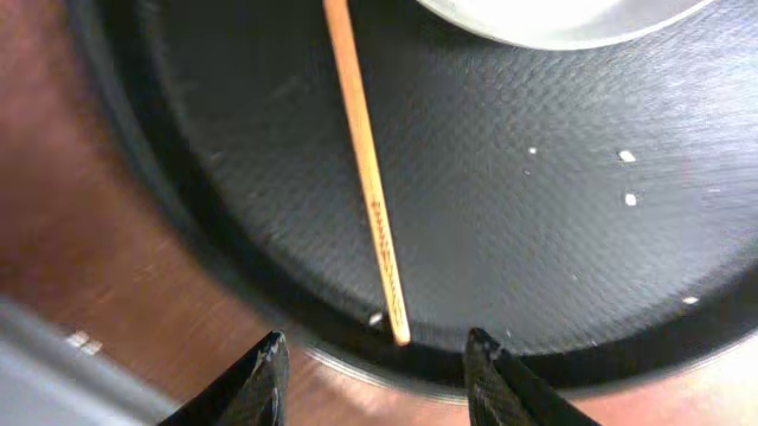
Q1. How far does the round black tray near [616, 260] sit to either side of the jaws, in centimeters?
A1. Right by 11.9 centimeters.

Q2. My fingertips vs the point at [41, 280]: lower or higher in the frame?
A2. Lower.

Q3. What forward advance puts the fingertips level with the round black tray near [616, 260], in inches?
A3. 3.6 inches.

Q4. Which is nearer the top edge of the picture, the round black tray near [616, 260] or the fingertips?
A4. The round black tray near [616, 260].

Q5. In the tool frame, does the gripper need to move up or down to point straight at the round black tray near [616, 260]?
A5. Down.

